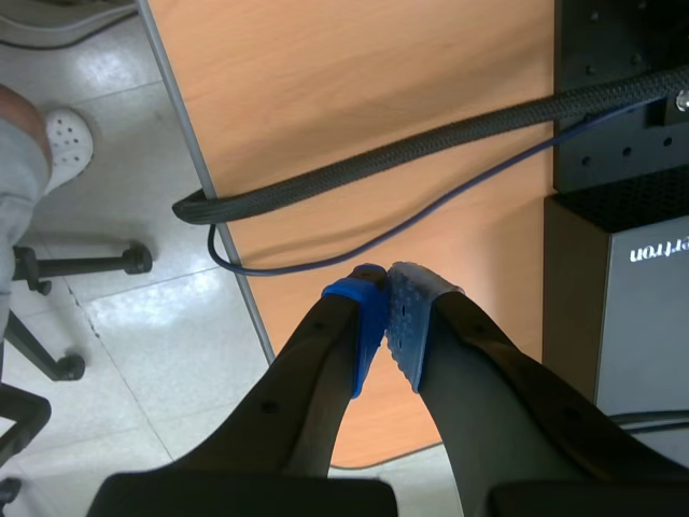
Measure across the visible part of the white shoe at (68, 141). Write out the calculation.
True size ≈ 14.2 cm
Edge pixels: (68, 181), (69, 110)
Apparent size = √((69 - 68)² + (181 - 110)²) = 71 px
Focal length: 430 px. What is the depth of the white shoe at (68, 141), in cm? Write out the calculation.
Distance from the camera = focal length · true size / apparent size = 430 · 14.2 / 71 = 86.0 cm
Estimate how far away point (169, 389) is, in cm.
115.5
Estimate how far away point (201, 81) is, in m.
0.253
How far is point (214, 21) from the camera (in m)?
0.240
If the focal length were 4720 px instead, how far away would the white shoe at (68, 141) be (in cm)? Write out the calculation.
Distance from the camera = focal length · true size / apparent size = 4720 · 14.2 / 71 = 944.0 cm
